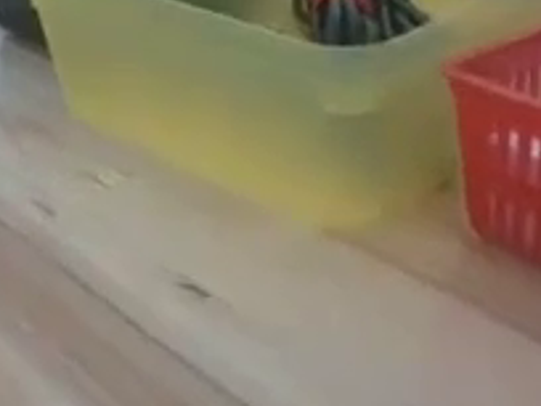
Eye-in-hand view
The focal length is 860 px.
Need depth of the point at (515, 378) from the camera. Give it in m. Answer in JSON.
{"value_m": 0.241}

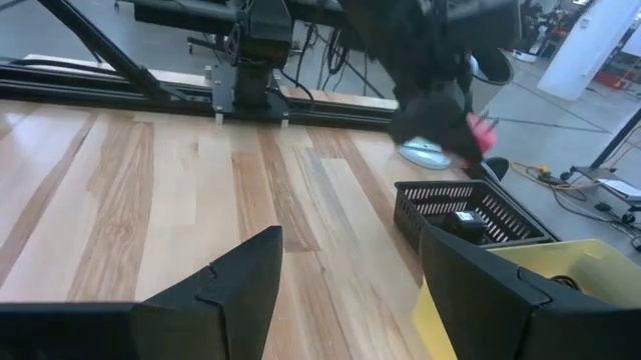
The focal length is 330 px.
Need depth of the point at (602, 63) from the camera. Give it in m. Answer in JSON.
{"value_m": 4.321}

